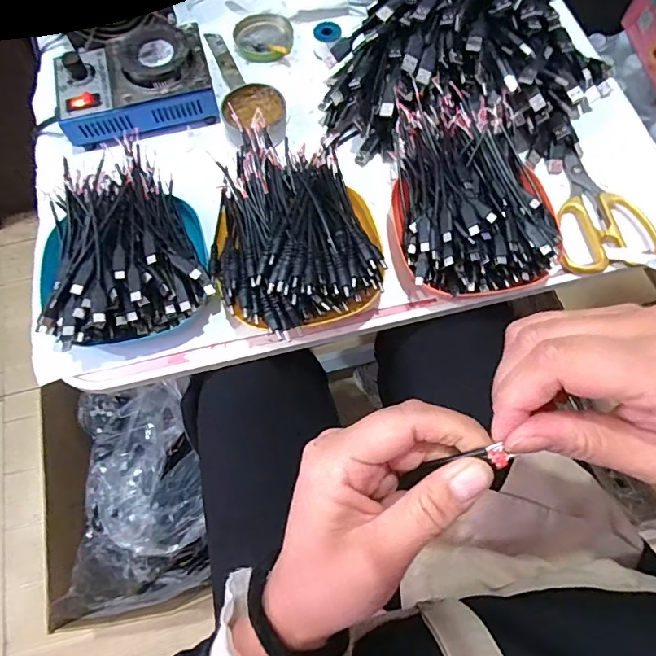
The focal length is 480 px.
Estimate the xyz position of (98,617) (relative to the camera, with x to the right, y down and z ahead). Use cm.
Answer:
(-28.5, 35.8, 59.0)

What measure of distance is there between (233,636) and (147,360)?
23.9cm

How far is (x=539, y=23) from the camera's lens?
42.2cm

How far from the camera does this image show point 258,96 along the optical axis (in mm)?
491

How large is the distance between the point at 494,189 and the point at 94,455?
58.5 cm

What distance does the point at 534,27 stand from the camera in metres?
0.423

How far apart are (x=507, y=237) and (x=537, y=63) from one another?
17.9 centimetres

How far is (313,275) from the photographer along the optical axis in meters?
0.359

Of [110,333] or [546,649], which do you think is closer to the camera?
[546,649]

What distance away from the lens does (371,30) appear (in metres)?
0.474

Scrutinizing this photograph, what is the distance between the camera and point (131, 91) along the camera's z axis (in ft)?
1.525

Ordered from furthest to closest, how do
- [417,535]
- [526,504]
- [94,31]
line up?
1. [94,31]
2. [526,504]
3. [417,535]

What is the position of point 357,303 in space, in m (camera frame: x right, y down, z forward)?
(0.024, -0.020, 0.393)

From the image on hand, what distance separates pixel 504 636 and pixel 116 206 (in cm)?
39.9

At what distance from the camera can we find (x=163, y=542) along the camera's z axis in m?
0.552

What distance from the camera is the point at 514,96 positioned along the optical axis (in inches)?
16.84

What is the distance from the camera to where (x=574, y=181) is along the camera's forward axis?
457mm

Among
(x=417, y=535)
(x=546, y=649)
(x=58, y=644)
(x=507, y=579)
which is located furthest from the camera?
(x=58, y=644)

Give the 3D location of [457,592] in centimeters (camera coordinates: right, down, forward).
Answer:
(9.7, 19.8, 35.7)

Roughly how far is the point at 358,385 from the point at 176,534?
44.2 cm

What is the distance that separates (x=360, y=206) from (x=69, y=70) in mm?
323

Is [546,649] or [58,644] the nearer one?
[546,649]

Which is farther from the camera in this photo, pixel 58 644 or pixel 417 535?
pixel 58 644
